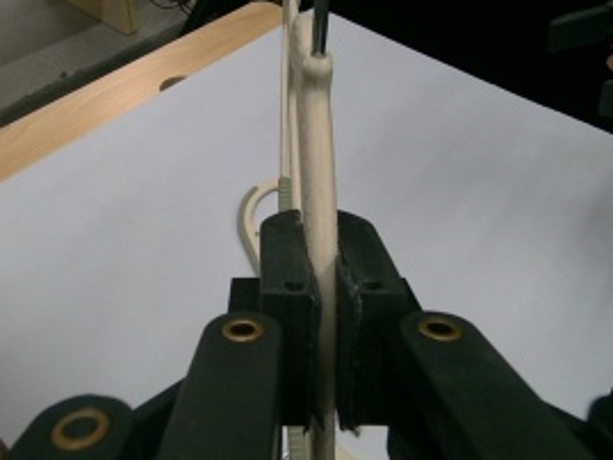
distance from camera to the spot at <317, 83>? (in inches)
3.4

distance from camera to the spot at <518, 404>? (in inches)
2.3

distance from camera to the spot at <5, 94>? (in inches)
55.9

